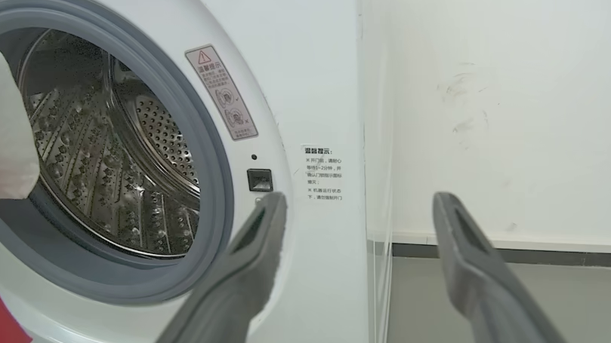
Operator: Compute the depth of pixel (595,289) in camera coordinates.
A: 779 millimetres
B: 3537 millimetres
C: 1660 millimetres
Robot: A: 779 millimetres
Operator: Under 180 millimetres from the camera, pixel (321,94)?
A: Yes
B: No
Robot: B: No
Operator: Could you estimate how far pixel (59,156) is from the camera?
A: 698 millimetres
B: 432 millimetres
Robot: A: 698 millimetres
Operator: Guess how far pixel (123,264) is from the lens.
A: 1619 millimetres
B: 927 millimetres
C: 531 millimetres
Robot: C: 531 millimetres
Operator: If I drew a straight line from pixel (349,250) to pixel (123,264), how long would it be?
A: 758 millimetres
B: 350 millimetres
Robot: B: 350 millimetres
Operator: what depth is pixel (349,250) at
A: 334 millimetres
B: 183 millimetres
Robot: A: 334 millimetres
